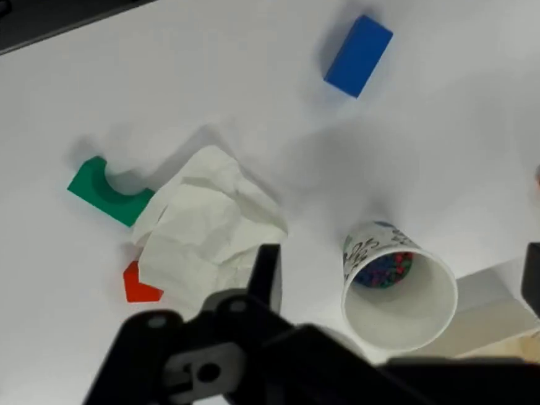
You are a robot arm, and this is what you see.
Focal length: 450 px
Give the depth of the paper cup relative to the camera. A rough figure will do. around 395 mm
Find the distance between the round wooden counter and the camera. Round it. not in frame
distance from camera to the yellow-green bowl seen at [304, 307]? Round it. yellow-green bowl not found
Give a pixel on a red block, and its distance along the optical axis in millimeters. [138, 287], 432 mm
